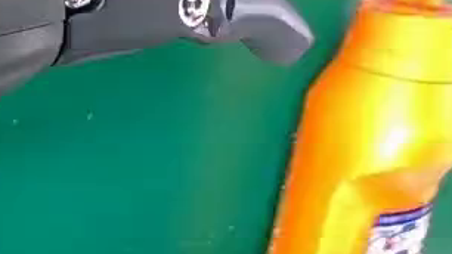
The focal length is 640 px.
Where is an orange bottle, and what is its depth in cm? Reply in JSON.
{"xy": [386, 130], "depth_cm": 27.4}
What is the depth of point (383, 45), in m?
0.27
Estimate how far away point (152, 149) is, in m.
0.28
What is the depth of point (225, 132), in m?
0.29
